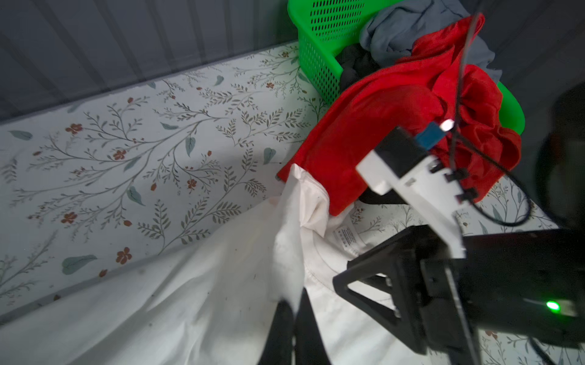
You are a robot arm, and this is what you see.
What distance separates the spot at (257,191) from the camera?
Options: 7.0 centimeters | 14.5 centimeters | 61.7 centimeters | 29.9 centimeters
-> 29.9 centimeters
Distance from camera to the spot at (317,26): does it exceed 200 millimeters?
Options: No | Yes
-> Yes
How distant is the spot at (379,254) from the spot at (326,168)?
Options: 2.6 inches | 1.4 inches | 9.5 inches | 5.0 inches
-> 5.0 inches
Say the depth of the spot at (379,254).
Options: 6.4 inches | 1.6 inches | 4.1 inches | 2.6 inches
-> 6.4 inches
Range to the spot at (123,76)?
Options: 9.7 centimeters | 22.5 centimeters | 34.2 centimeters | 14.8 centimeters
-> 34.2 centimeters
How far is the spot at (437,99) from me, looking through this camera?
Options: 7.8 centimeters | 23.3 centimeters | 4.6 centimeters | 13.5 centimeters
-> 23.3 centimeters
